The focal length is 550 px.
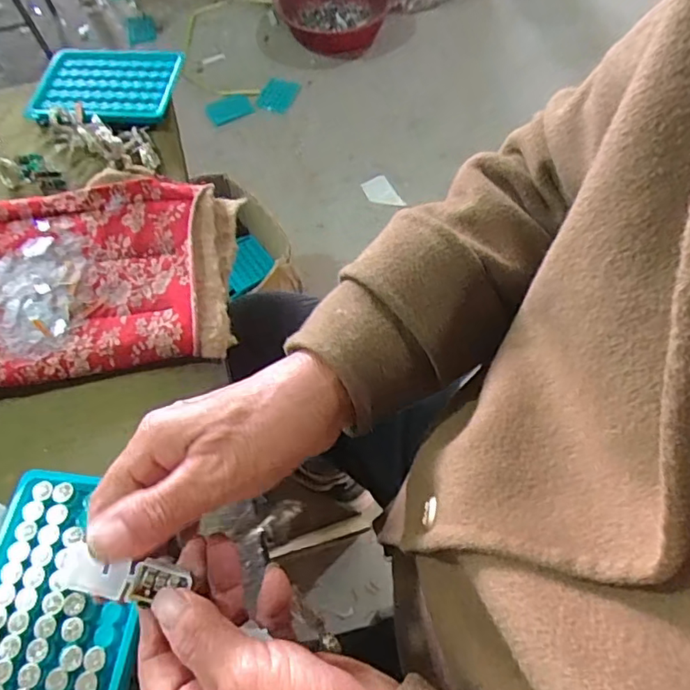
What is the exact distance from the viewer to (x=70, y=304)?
1.315 ft

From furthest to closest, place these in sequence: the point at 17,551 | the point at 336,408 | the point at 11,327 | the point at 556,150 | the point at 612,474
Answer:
the point at 11,327 → the point at 17,551 → the point at 556,150 → the point at 336,408 → the point at 612,474

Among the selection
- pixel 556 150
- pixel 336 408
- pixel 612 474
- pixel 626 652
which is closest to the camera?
pixel 626 652

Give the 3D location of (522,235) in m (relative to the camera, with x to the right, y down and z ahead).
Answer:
(0.095, -0.059, 0.297)

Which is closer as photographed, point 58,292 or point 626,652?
point 626,652

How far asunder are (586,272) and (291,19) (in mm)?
1678

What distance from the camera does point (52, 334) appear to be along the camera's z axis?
39.0cm

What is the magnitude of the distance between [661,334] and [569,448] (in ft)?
0.206

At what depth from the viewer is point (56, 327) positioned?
1.290ft

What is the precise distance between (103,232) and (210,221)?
0.082 metres

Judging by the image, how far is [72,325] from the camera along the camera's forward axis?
15.60 inches

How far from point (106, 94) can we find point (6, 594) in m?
0.431

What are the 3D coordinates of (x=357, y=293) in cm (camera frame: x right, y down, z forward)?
(0.6, -2.6, 27.7)

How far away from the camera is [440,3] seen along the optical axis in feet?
5.447

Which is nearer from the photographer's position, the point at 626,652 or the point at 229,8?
the point at 626,652

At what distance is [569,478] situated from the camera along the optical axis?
0.702ft

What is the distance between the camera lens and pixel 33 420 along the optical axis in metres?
0.375

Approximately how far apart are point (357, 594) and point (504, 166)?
82.2 centimetres

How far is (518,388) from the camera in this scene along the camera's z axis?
0.806 ft

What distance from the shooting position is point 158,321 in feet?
1.279

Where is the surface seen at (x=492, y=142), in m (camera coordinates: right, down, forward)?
(0.487, -0.669, 1.833)

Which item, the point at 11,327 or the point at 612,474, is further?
the point at 11,327

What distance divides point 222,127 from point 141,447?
4.708 ft
